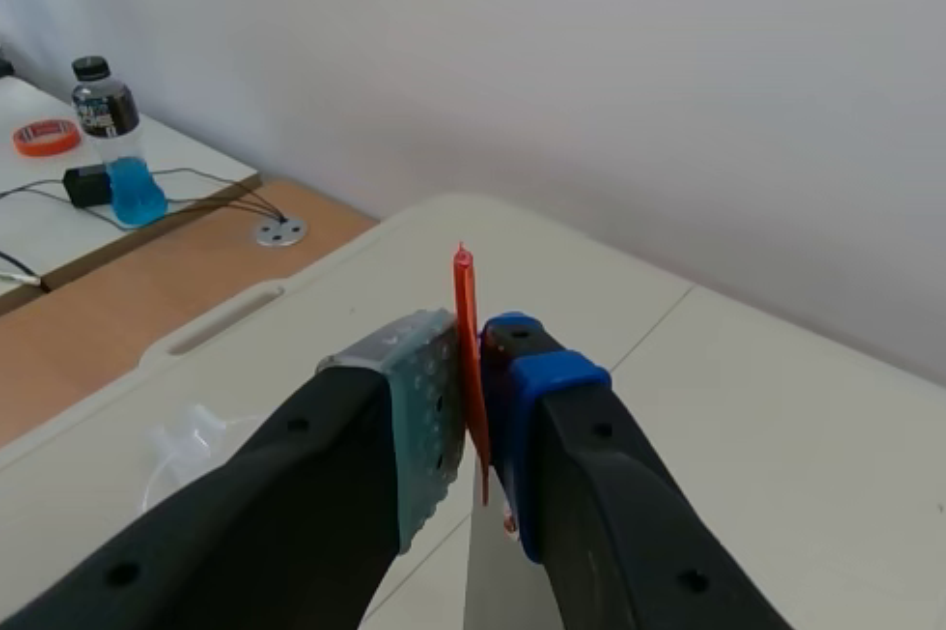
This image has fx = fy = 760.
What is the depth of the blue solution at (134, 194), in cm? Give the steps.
Actual size ≈ 9.6 cm
Opposite edges: (116, 158), (149, 224)
Size in the image = √((149 - 116)² + (224 - 158)²) = 74 px
Distance from the camera = focal length · actual size / size in the image = 760 · 9.6 / 74 = 98.6 cm
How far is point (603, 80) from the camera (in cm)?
74.7
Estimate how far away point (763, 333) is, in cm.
59.8
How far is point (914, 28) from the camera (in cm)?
56.3
